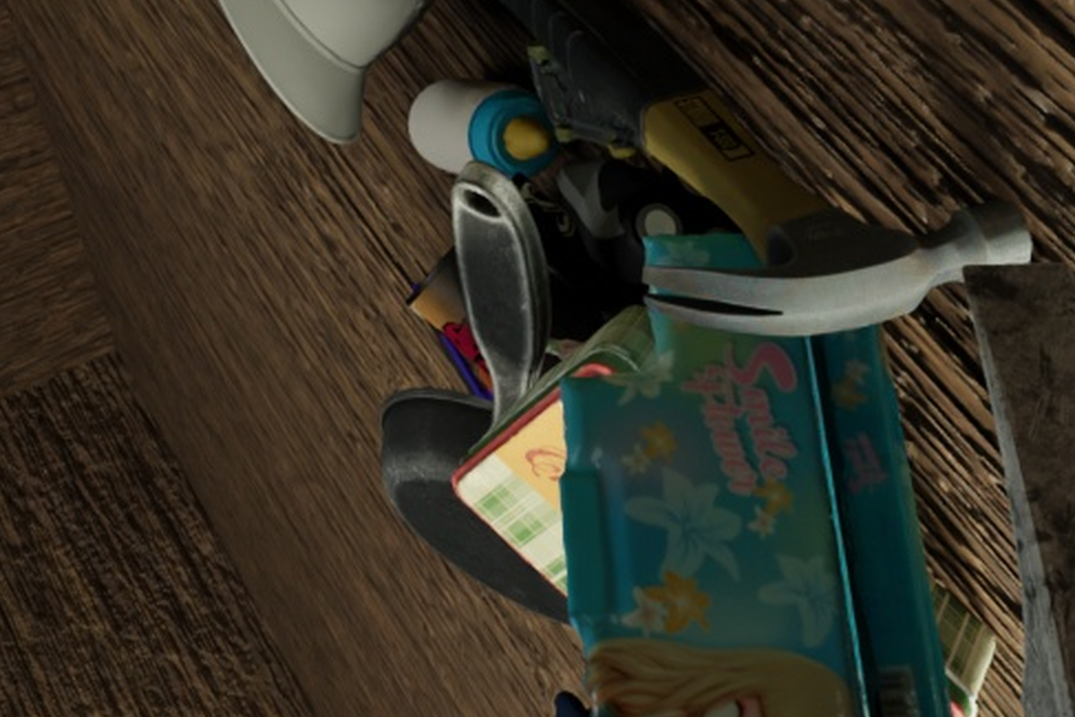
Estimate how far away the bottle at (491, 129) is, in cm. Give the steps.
Edges: (407, 127), (556, 139)
Actual size ≈ 7.5 cm
Size in pixels = √((556 − 407)² + (139 − 127)²) = 149 px
Focal length ≈ 2030 px
Distance = focal length × actual size ÷ size in pixels = 2030 × 7.5 ÷ 149 = 102.2 cm
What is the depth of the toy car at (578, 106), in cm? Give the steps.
Edges: (527, 58), (639, 144)
Actual size ≈ 6.3 cm
Size in pixels = √((639 − 527)² + (144 − 58)²) = 141 px
Distance = focal length × actual size ÷ size in pixels = 2030 × 6.3 ÷ 141 = 90.7 cm
